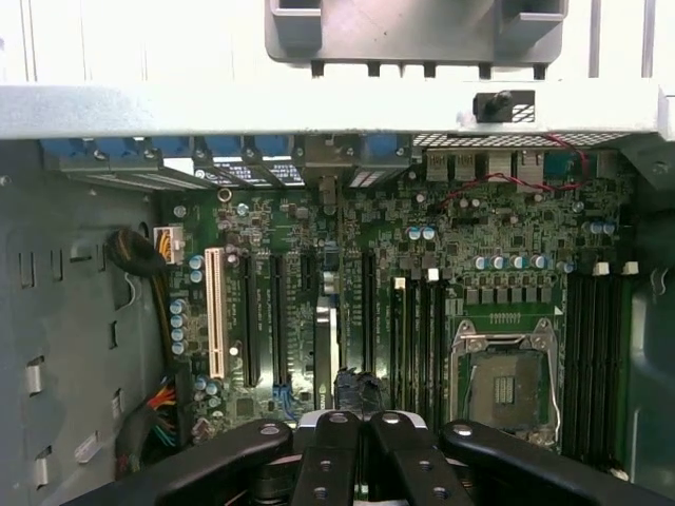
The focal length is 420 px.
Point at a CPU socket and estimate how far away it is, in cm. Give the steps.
Pixel: (506, 385)
Edge pixels: (451, 383), (557, 381)
Span in pixels = √((557 − 451)² + (383 − 381)²) = 106 px
Physical span ≈ 7.6 cm
Depth = focal length × physical span / span in pixels = 420 × 7.6 / 106 = 30.1 cm
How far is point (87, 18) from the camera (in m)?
0.283
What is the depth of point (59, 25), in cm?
28.3
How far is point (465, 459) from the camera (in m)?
0.095
